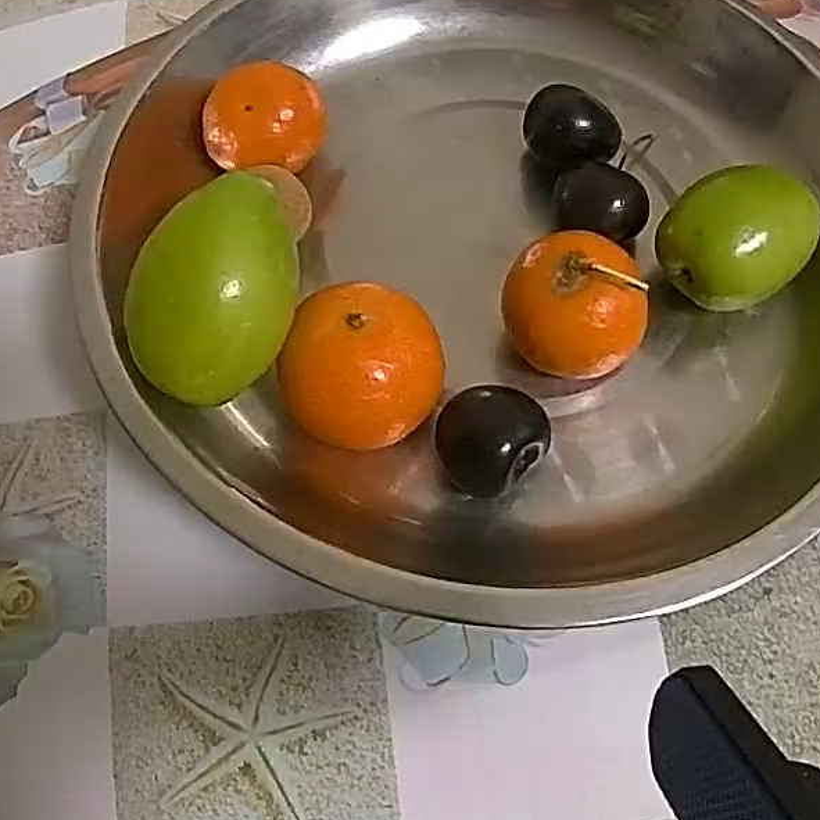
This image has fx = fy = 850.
### Could a parallel gripper set to 0.06 m close around the small dark round fruit at column 487, row 436?
Yes

### So how far away from us is the steel bowl in this picture? Use m. Roughly is fine. Tell me briefly.
The steel bowl sits about 0.20 m away.

